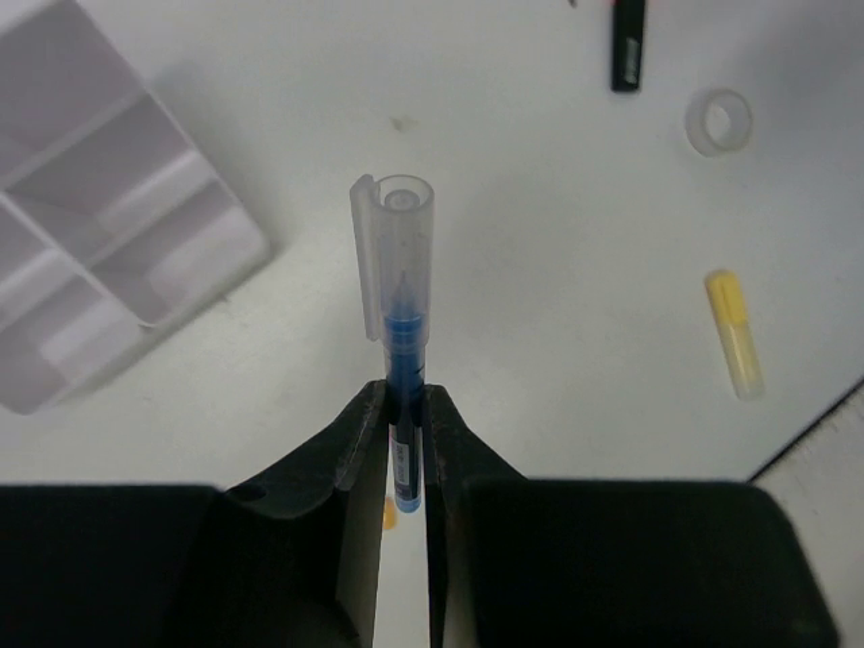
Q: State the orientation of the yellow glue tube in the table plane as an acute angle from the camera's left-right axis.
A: 68 degrees
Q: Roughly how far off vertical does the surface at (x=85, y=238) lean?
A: 1 degree
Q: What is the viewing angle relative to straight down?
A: 10 degrees
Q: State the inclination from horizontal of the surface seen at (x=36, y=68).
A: 52 degrees
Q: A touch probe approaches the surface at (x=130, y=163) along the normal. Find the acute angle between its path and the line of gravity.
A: 89 degrees
